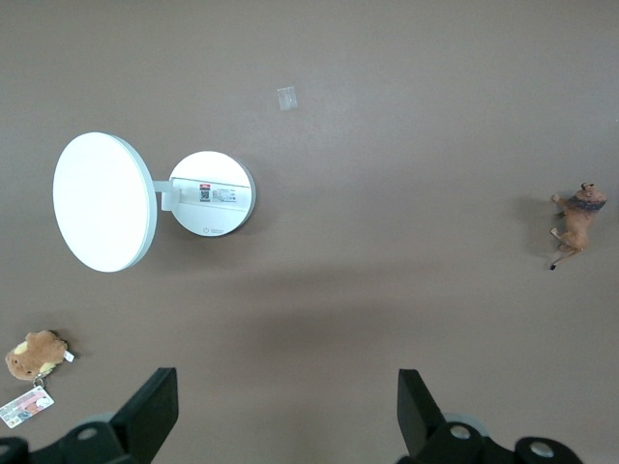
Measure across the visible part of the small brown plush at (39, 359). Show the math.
Physical size: about 5.8 cm
Edge pixels: (22, 342), (50, 370)
Size in pixels = sqrt((50 - 22)^2 + (370 - 342)^2) = 40 px
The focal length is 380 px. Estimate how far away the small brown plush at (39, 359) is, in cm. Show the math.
Depth = focal length * physical size / size in pixels = 380 * 5.8 / 40 = 55.1 cm
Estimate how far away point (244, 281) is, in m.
0.565
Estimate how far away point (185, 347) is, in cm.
58.1
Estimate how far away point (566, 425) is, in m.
0.594
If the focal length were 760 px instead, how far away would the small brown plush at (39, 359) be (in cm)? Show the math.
Depth = focal length * physical size / size in pixels = 760 * 5.8 / 40 = 110.2 cm
